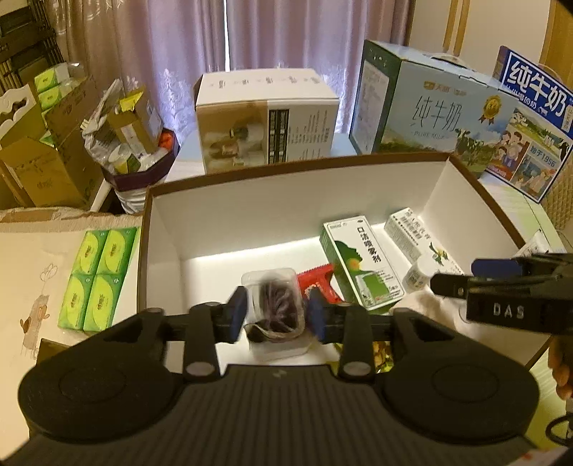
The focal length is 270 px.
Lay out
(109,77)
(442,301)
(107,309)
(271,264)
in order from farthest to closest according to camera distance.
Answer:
(109,77) > (107,309) > (271,264) > (442,301)

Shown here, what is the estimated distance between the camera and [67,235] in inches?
25.96

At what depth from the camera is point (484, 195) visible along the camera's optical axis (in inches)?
9.27

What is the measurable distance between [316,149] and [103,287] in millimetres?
489

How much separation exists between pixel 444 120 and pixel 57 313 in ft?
3.054

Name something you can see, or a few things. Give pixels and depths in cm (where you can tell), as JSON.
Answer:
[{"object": "dark purple scrunchie", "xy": [278, 307]}, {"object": "white box", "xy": [266, 118], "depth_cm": 31.3}]

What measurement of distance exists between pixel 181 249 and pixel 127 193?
0.690 metres

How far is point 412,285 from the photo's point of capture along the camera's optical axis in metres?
0.269

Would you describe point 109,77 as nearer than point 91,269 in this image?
No

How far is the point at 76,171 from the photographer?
0.709m

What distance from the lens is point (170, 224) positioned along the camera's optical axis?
251 millimetres

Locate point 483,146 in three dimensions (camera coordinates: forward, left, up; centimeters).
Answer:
(36.8, -37.3, 15.0)

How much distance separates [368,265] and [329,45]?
1189 mm

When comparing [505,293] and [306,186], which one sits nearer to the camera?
[505,293]

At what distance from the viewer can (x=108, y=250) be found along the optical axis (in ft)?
1.703

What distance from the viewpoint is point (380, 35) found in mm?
911

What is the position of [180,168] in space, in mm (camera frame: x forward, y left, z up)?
(412, 164, 98)

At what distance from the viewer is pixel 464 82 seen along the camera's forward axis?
0.899 feet
